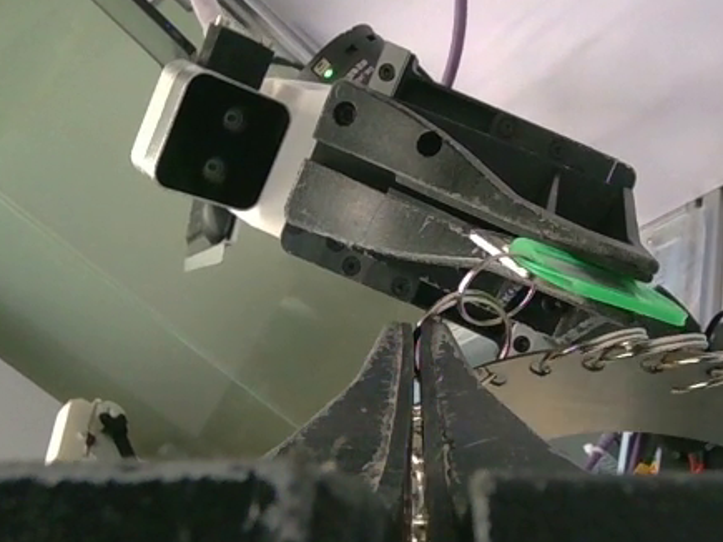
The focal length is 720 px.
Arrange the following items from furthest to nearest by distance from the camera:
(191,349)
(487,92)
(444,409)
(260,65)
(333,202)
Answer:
(191,349), (487,92), (260,65), (333,202), (444,409)

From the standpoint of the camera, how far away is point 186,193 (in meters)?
0.243

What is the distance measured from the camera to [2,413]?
6.811 feet

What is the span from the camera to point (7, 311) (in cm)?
211.6

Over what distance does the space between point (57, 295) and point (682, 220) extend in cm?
168.1

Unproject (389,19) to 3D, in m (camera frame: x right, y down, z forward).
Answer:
(0.031, -0.265, 0.745)

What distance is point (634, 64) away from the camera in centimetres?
66.9

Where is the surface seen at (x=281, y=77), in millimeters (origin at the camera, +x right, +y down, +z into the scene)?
(-28, -70, 260)

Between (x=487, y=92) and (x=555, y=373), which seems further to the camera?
(x=487, y=92)

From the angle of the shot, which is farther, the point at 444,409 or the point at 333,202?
the point at 333,202

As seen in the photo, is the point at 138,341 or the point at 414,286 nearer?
the point at 414,286

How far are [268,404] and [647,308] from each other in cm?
182.2

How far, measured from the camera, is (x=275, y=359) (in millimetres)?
1778

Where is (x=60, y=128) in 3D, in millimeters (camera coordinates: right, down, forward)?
(-623, -298, 1539)

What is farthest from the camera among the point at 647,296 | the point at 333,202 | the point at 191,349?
the point at 191,349

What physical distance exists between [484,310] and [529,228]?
0.068 metres

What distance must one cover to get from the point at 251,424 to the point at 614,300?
1943mm

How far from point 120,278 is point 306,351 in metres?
0.494

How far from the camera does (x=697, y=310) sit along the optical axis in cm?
61.8

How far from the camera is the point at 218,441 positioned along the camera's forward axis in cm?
214.8

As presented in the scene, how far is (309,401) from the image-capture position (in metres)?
1.835

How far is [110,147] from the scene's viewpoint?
4.956ft

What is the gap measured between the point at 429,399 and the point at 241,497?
6.9 cm
